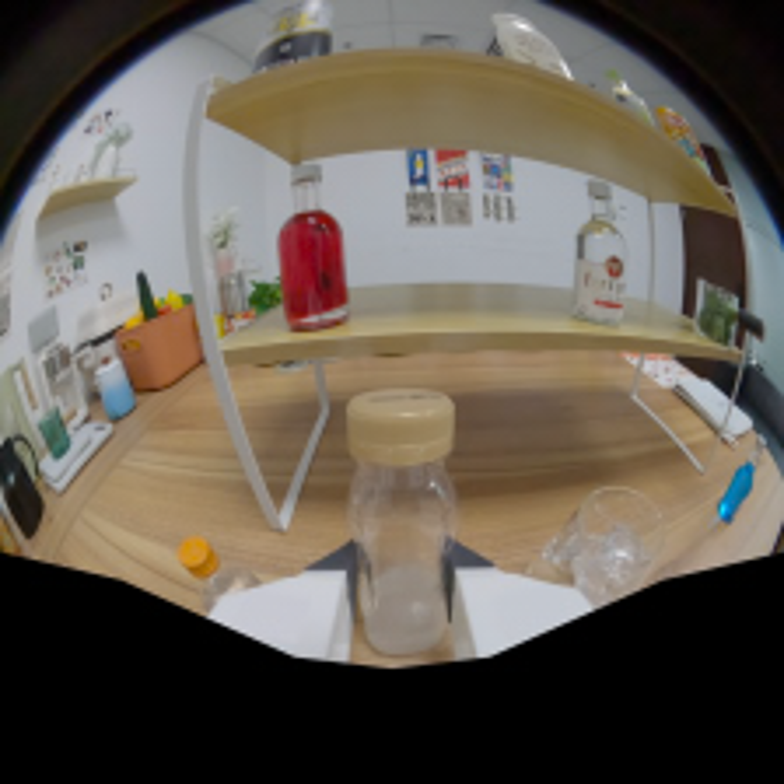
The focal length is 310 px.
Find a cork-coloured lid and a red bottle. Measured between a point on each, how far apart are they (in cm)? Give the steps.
Cork-coloured lid: pixel (386, 425), depth ~ 8.4 cm
Red bottle: pixel (313, 239), depth ~ 14.3 cm
Gap across the image ~ 9.9 cm
Depth gap = 14.3 - 8.4 = 5.9 cm
Distance = sqrt(gap across the image**2 + depth gap**2) = sqrt(9.9**2 + 5.9**2) = 11.5 cm
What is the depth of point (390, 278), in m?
1.860
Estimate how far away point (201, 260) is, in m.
0.127
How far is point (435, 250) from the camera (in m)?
1.766
